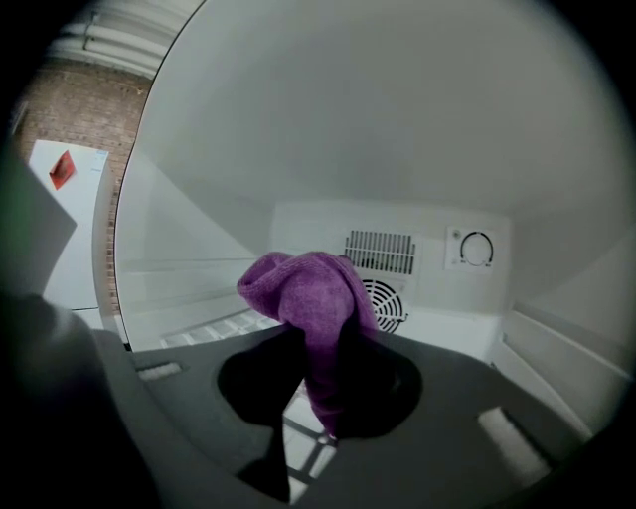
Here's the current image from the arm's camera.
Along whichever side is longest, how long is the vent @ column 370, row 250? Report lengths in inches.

That's around 3.3in.

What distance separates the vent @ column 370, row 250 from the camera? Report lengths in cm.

Maybe 18.0cm.

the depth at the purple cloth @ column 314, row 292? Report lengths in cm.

It's roughly 8.7cm from the lens.

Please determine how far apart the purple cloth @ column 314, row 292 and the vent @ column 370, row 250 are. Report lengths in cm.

The distance is about 11.7cm.

